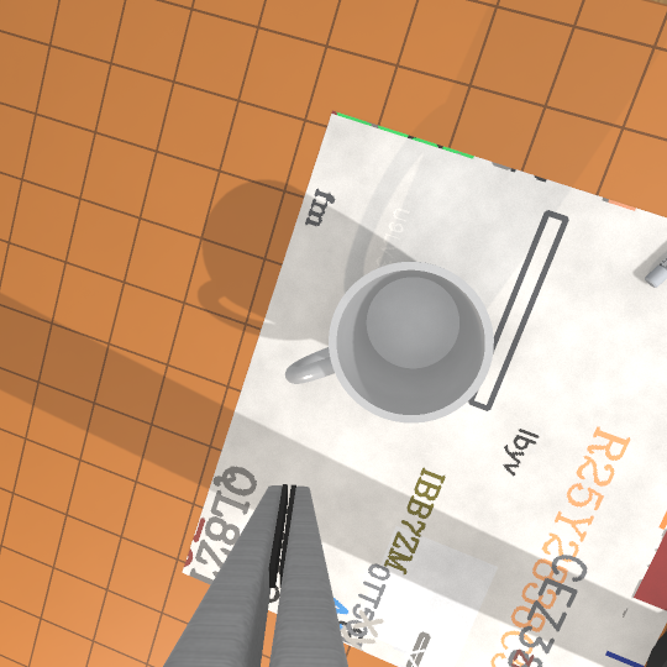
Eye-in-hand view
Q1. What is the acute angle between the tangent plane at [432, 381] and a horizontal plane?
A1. 84 degrees

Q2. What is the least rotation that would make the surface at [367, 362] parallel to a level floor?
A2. 84 degrees

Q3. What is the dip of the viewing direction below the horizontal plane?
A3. 79 degrees

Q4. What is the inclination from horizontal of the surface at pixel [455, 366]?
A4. 84 degrees

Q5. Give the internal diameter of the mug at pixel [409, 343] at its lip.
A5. 0.075 metres

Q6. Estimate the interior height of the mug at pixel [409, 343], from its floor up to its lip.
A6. 0.091 metres

